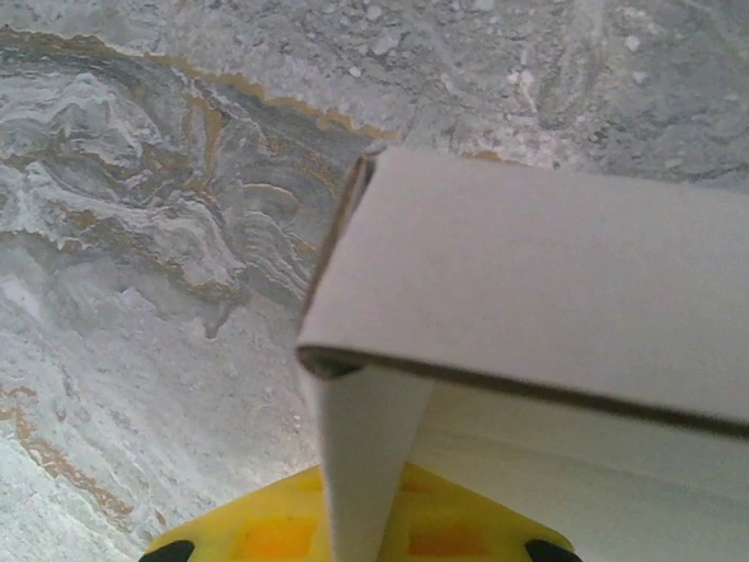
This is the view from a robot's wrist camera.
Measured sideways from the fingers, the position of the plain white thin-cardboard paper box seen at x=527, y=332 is 13 mm to the right.
